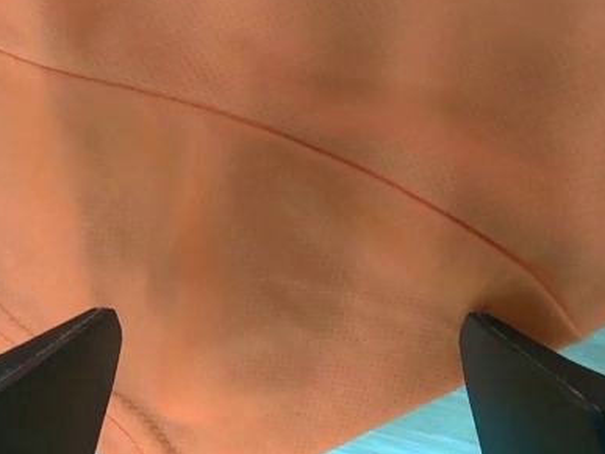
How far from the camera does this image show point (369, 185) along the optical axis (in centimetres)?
13.8

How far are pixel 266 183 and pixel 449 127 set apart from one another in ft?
0.141

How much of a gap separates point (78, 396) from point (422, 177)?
0.086 metres

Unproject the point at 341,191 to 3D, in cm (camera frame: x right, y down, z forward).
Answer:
(0.9, -0.8, 14.1)

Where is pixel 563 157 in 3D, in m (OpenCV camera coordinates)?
(0.055, -0.015, 0.129)

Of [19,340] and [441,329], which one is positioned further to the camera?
[19,340]

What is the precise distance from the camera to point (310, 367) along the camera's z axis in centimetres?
15.8

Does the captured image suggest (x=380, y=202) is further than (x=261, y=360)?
No

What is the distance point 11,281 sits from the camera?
0.546 ft

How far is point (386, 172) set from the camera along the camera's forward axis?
0.451ft

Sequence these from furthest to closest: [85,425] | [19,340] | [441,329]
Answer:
[19,340]
[441,329]
[85,425]

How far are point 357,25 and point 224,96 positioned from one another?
3.3 centimetres

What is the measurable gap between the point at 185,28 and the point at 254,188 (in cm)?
3.8

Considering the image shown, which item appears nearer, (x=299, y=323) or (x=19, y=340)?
(x=299, y=323)

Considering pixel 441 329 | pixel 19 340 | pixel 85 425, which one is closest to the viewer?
pixel 85 425

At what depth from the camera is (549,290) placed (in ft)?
0.454

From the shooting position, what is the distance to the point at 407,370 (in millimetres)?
153

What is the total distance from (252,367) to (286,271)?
1.25 inches

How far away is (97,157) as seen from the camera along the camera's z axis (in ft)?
0.486

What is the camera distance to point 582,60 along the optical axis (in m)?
0.123

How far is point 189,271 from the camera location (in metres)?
0.157

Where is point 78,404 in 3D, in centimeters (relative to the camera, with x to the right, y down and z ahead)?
(-4.5, 3.6, 12.2)
